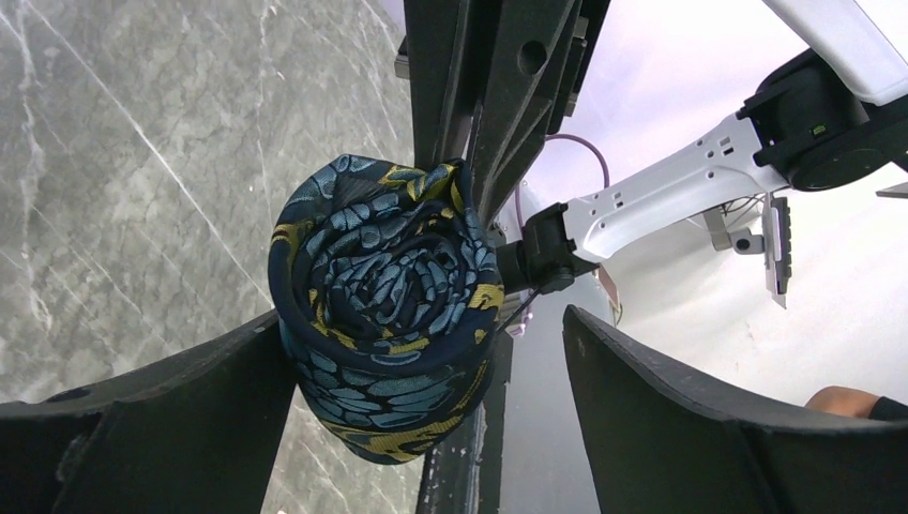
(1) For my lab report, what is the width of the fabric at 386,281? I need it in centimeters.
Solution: About 5.8 centimeters.
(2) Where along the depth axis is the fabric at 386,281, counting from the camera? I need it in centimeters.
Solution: About 13.1 centimeters.
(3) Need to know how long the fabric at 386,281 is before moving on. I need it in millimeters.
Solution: About 90 millimeters.
